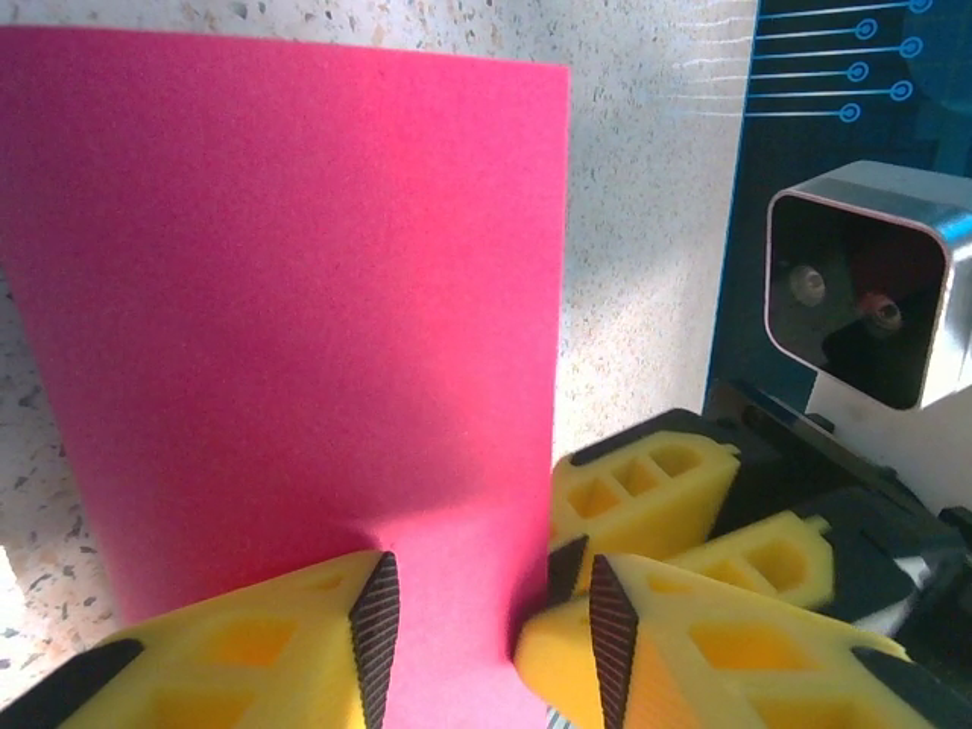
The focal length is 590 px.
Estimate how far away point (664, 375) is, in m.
0.464
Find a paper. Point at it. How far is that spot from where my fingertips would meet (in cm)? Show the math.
Where the fingertips would meet: pixel (493, 580), depth ≈ 9.3 cm
Paper: pixel (281, 254), depth ≈ 7.8 cm
Ahead = object depth - fingertip depth = 7.8 - 9.3 = -1.5 cm
Right of the fingertips ≈ -2.8 cm
Down from the fingertips ≈ -4.9 cm
Total distance = √(ahead² + right² + down²) = √((-1.5)² + (-2.8)² + (-4.9)²) = 5.8 cm
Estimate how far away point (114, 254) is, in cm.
7.2
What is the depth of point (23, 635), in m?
0.093
